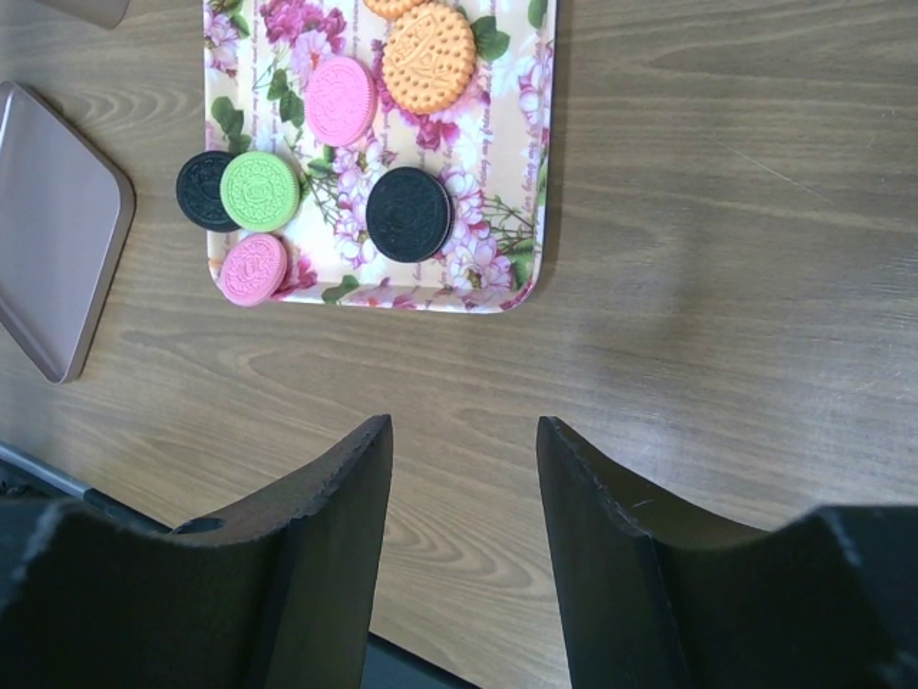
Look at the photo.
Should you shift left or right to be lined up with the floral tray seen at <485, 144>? right
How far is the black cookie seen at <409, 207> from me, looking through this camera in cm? 27.4 cm
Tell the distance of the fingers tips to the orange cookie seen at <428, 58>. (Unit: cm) 19.0 cm
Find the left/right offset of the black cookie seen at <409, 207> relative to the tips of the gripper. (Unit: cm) 2.6 cm left
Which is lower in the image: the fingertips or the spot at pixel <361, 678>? the spot at pixel <361, 678>
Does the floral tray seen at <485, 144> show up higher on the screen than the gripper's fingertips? yes
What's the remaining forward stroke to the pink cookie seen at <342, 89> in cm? 20.7 cm
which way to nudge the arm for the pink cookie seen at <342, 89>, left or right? left
